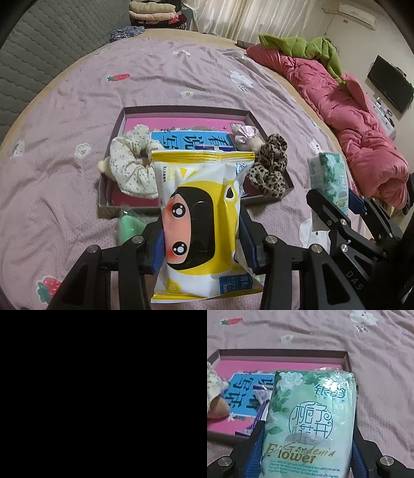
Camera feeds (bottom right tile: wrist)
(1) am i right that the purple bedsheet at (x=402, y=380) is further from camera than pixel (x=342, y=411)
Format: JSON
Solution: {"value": true}
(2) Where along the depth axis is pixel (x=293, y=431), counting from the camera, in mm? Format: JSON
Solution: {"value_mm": 101}
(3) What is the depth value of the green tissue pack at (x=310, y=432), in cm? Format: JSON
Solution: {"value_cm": 9.9}
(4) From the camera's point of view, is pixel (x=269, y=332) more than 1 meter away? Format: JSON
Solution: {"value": false}
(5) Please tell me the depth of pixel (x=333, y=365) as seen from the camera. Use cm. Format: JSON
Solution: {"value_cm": 38.9}
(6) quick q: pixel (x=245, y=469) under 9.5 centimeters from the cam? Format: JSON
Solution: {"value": true}
